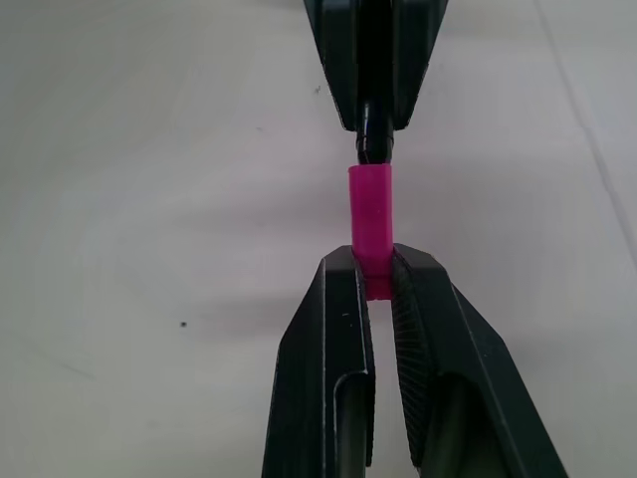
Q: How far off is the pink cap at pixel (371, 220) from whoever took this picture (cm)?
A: 9.1cm.
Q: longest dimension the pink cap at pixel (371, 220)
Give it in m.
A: 0.031m.
